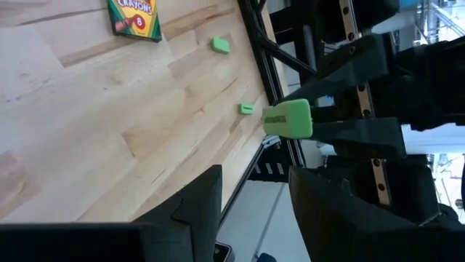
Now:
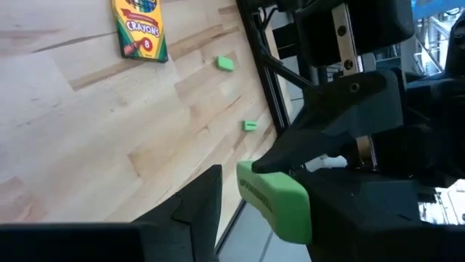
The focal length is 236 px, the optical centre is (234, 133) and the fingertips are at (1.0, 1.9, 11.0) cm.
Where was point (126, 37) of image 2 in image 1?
[117, 13]
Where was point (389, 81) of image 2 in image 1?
[376, 41]
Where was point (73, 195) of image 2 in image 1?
[67, 173]
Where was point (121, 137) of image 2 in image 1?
[115, 117]
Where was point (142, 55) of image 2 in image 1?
[134, 33]
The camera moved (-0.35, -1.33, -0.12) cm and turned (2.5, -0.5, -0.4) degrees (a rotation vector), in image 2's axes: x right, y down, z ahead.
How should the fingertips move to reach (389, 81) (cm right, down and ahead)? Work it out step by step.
Same point in image 1: (376, 41)
Lens distortion: small
With the camera's turn undone = (376, 41) rotated by (-2.5, 0.5, 0.4) degrees = (377, 53)
Shift in y = 53 - 81 = -28 px
Pixels from centre = 53 - 133 = -80 px
Depth = (focal length * move down - pixels from centre * move ahead) / shift = (236 * (-1.33) - (-80) * (-0.12)) / (-28) = (-313.88 - 9.6) / (-28) = -323.48 / (-28) = 11.6 cm
Right of the camera = (x - centre x) * depth / focal length = (389 - 234) * 11.6 / 236 = 7.6 cm
Down from the camera = (y - centre y) * depth / focal length = (81 - 133) * 11.6 / 236 = -2.6 cm
From the fingertips = (right, down, depth) - fingertips = (7.6, -2.6, 11.6) - (1.0, 1.9, 11.0) = (6.6, -4.5, 0.6) cm
Between the fingers? no
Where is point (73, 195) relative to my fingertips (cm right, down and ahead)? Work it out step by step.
Same point in image 1: (67, 173)
Lens distortion: small
With the camera's turn undone = (67, 173) rotated by (-2.5, 0.5, 0.4) degrees = (68, 182)
Shift in y = 182 - 195 = -13 px
Pixels from centre = 182 - 133 = 49 px
Depth = (focal length * move down - pixels from centre * move ahead) / shift = (236 * (-1.33) - 49 * (-0.12)) / (-13) = (-313.88 - (-5.88)) / (-13) = -308 / (-13) = 23.7 cm
Right of the camera: about -16.4 cm
Down from the camera: about 6.3 cm
From the fingertips = (right, down, depth) - fingertips = (-16.4, 6.3, 23.7) - (1.0, 1.9, 11.0) = (-17.4, 4.4, 12.7) cm
Between the fingers? no
